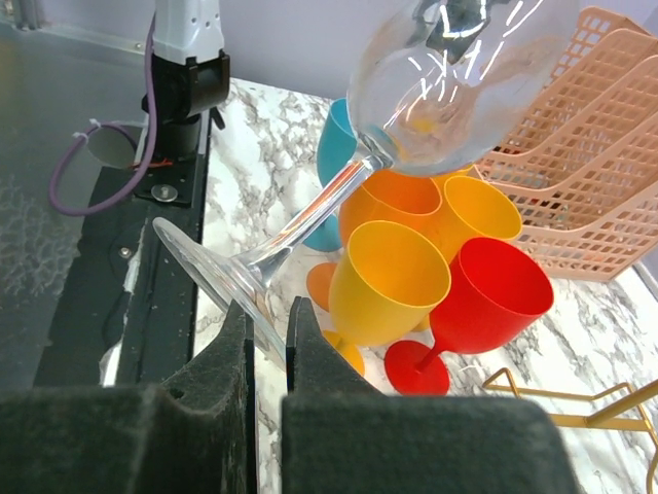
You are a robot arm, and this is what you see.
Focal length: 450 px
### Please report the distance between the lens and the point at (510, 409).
3.4cm.

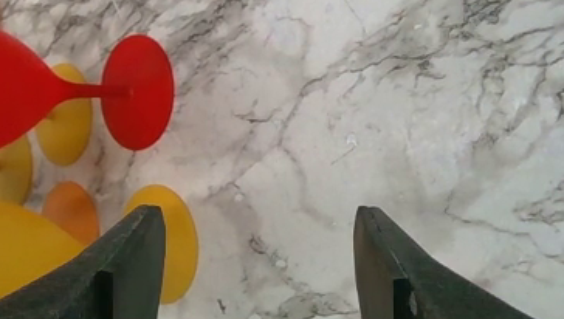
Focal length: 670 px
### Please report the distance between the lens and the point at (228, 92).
38.4cm.

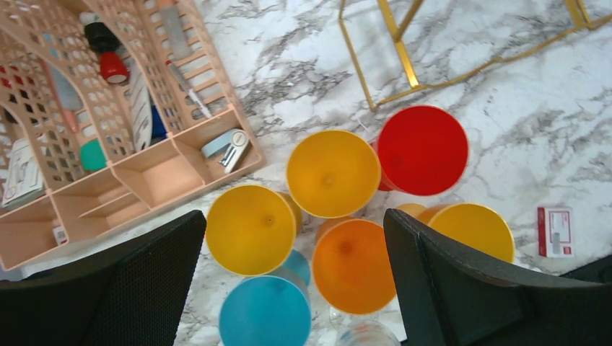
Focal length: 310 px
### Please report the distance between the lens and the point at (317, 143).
29.6cm.

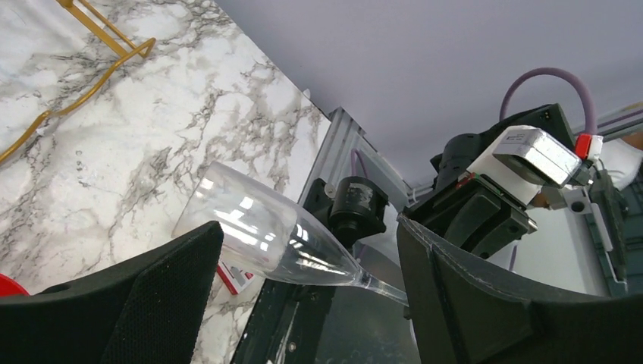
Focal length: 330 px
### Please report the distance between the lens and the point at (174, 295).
10.0cm.

